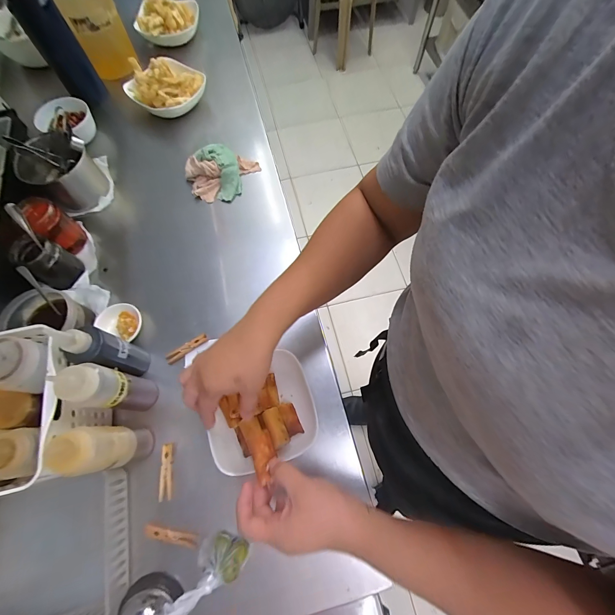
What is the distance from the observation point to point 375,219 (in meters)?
0.391

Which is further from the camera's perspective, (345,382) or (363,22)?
(363,22)

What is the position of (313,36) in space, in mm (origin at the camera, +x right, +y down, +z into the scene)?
(44, -1848, 2061)

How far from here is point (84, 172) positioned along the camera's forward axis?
1.782 ft

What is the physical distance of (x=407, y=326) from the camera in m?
0.325

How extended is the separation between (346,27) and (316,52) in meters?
0.333

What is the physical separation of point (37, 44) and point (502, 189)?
0.909 m

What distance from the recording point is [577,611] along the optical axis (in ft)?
0.729

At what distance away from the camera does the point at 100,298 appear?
50.3 cm

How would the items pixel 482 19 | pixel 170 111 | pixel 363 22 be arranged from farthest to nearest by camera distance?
pixel 363 22, pixel 170 111, pixel 482 19

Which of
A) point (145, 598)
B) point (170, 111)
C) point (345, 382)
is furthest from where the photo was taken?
point (345, 382)

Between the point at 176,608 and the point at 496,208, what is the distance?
0.492m

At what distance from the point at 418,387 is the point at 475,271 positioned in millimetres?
146

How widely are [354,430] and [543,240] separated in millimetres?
1184

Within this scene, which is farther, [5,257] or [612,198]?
[5,257]

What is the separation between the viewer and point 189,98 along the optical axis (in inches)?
25.59

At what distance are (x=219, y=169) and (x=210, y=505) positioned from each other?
0.589m

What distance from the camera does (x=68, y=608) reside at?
37.5 centimetres

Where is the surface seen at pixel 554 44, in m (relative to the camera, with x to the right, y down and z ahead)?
(0.126, -0.134, 0.155)

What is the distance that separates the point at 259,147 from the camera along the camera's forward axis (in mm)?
1391

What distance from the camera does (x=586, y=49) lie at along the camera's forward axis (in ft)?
0.488

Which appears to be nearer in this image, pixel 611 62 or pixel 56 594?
pixel 611 62

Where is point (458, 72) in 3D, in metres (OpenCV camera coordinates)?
(0.103, -0.161, 0.207)
